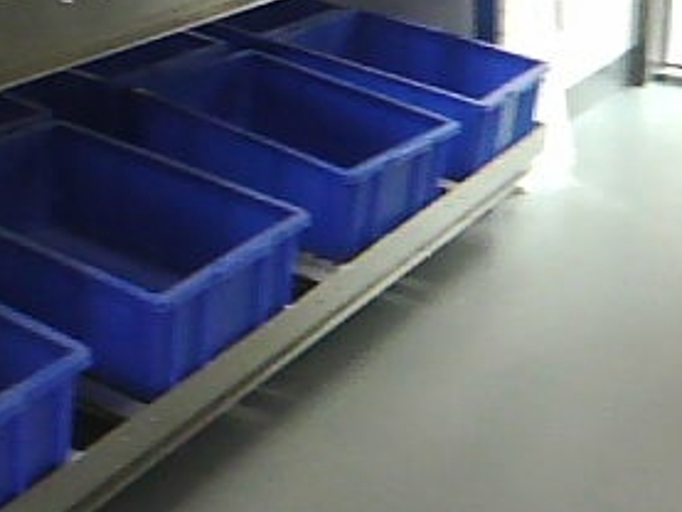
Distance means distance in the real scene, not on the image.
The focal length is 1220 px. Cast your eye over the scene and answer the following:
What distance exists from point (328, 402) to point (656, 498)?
0.568 meters

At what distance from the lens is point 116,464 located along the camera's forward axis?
152.6cm

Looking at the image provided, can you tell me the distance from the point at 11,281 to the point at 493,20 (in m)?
1.372

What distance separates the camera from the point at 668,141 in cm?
319.6

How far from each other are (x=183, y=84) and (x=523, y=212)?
36.64 inches

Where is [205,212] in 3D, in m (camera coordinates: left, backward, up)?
(0.201, -1.841, 0.063)

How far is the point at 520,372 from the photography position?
2.080 metres

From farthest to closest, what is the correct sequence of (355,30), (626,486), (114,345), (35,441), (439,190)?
(355,30)
(439,190)
(626,486)
(114,345)
(35,441)

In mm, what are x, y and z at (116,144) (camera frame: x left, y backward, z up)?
(338, -1890, 168)

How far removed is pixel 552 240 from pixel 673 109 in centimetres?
102.9

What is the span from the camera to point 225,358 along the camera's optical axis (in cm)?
168.9

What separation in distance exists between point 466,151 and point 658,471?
0.745 metres

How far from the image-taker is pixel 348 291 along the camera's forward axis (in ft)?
6.452

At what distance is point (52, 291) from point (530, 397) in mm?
813

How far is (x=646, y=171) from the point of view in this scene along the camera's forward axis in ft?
9.800

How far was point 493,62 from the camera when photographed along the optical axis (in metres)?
2.469

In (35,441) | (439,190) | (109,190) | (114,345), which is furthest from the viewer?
(439,190)

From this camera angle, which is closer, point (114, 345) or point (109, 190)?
point (114, 345)

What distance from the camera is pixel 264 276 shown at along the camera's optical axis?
5.634ft

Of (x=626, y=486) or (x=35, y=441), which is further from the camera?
(x=626, y=486)

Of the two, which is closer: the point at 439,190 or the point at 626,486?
the point at 626,486

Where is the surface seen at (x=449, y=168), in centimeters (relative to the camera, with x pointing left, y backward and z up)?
(-20.1, -226.8, 16.2)

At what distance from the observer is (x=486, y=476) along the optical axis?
1793mm
